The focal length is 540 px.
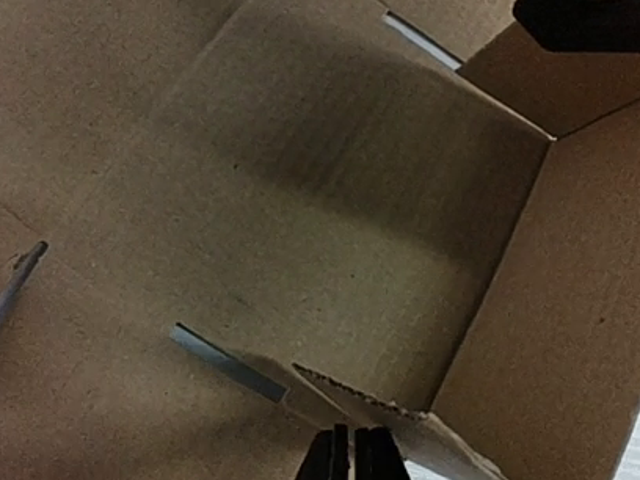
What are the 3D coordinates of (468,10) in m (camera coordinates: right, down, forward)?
(0.046, -0.071, 0.151)

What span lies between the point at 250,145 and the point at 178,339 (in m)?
0.050

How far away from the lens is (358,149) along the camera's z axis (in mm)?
135

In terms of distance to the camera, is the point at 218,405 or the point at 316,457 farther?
the point at 218,405

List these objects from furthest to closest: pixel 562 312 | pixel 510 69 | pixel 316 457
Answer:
pixel 510 69 > pixel 562 312 > pixel 316 457

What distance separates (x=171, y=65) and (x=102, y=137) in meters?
0.025

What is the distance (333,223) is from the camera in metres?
0.131

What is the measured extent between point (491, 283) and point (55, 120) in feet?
0.392

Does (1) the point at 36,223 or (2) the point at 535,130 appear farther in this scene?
(2) the point at 535,130

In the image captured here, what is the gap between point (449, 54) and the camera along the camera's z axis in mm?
146

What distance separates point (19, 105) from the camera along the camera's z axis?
117 mm

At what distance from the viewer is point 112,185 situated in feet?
0.396

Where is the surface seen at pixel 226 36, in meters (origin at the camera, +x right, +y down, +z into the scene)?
(-0.025, -0.053, 0.132)

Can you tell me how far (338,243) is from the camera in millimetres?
131

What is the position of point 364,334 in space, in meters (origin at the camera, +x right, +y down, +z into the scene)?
(0.011, 0.023, 0.129)

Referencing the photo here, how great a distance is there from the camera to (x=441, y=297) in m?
0.134

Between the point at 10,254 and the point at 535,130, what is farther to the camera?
the point at 535,130

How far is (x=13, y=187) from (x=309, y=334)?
0.080 m

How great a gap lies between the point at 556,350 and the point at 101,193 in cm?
10.8

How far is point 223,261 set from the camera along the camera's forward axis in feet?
0.408

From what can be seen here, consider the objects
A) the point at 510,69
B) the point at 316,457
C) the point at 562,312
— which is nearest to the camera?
the point at 316,457

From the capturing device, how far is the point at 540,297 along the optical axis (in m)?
0.117

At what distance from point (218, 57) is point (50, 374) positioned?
0.088 m
